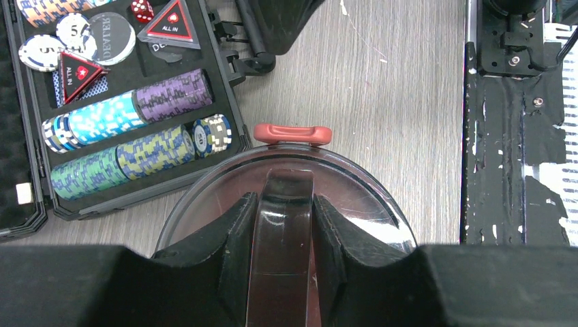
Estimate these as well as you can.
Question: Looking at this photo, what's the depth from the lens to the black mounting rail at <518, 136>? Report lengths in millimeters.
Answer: 334

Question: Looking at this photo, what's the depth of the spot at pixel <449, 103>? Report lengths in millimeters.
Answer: 345

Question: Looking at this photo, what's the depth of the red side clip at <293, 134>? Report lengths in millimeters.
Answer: 142

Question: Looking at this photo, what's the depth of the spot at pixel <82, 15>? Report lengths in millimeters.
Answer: 326

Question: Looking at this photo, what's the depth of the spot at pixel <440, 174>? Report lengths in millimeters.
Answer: 332

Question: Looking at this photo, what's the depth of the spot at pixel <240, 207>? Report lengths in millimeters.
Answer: 123

